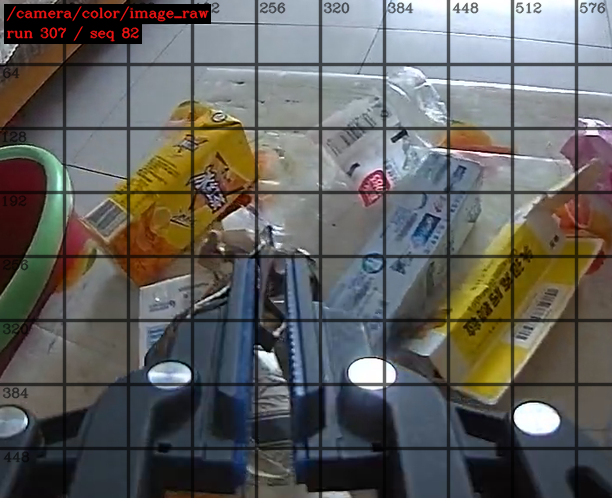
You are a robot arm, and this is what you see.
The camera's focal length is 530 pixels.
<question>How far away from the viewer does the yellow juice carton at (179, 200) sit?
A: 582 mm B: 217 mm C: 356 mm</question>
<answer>C</answer>
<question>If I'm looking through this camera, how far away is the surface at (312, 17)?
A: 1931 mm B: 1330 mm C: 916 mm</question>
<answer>B</answer>
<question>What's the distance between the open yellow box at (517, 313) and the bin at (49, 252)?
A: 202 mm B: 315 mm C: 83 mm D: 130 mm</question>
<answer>B</answer>
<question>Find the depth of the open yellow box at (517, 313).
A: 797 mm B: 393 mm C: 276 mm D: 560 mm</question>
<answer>C</answer>
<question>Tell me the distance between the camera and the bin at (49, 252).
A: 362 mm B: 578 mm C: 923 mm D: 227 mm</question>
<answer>A</answer>
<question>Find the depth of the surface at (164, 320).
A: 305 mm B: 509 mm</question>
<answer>A</answer>
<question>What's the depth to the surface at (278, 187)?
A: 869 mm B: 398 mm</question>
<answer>B</answer>
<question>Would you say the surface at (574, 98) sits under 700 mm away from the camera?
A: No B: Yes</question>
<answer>B</answer>
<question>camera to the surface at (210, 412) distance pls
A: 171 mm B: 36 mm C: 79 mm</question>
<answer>C</answer>
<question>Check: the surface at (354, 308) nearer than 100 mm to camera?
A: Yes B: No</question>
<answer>B</answer>
